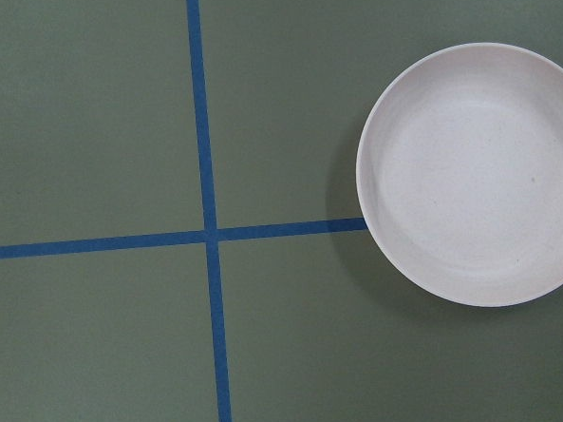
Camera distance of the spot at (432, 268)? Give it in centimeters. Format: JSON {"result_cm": 32.8}
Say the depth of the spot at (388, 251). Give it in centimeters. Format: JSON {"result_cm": 32.5}
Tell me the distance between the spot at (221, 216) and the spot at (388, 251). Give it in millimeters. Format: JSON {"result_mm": 131}
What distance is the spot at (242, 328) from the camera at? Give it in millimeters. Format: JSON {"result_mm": 348}
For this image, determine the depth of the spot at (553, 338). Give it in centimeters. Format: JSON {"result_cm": 34.6}
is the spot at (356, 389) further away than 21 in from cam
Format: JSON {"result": false}
